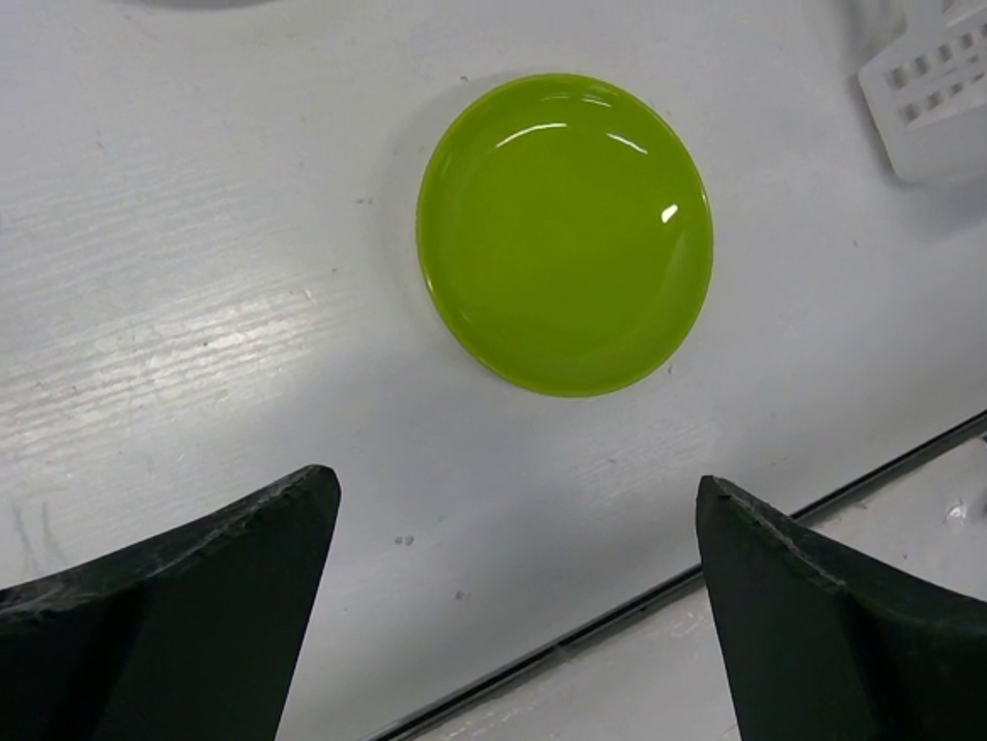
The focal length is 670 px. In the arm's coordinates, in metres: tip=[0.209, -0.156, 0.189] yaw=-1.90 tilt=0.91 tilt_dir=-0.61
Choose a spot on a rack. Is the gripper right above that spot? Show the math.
Rack: pixel (954, 76)
Where the gripper would land: (404, 438)
Offset right in the image: about 0.319 m
Offset up in the image: about 0.211 m
Image right, in the arm's axes = (cos(yaw), sin(yaw)) = (cos(-1.90), sin(-1.90)) = (-0.323, -0.946)
Image up, in the arm's axes = (-sin(yaw), cos(yaw)) = (0.946, -0.323)
Move = offset right * image right + offset up * image up = 0.319 * (-0.323, -0.946) + 0.211 * (0.946, -0.323) = (0.097, -0.370) m
New position = tip + move = (0.209, -0.156) + (0.097, -0.370) = (0.306, -0.526) m
Distance to move = sqrt(0.097^2 + (-0.370)^2) = 0.383 m
Lined up (within 0.02 m)? 0.383 >= 0.02, so no
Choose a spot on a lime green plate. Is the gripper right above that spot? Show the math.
Lime green plate: pixel (565, 229)
Where the gripper would land: (404, 438)
Offset right in the image: about 0.075 m
Offset up in the image: about 0.102 m
Image right, in the arm's axes = (cos(yaw), sin(yaw)) = (cos(-1.90), sin(-1.90)) = (-0.323, -0.946)
Image up, in the arm's axes = (-sin(yaw), cos(yaw)) = (0.946, -0.323)
Move = offset right * image right + offset up * image up = 0.075 * (-0.323, -0.946) + 0.102 * (0.946, -0.323) = (0.072, -0.104) m
New position = tip + move = (0.209, -0.156) + (0.072, -0.104) = (0.281, -0.260) m
Distance to move = sqrt(0.072^2 + (-0.104)^2) = 0.126 m
Lined up (within 0.02 m)? 0.126 >= 0.02, so no
